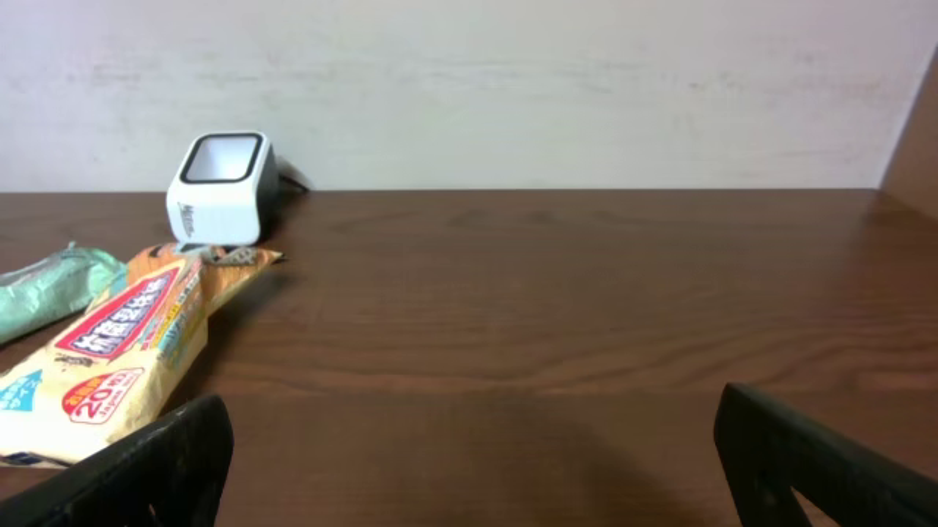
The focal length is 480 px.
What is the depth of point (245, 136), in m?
0.515
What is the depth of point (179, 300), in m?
0.313
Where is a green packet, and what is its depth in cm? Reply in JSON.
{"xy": [47, 290], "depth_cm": 37.0}
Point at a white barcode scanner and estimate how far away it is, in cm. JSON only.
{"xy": [223, 189], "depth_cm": 45.8}
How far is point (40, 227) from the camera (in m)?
0.527
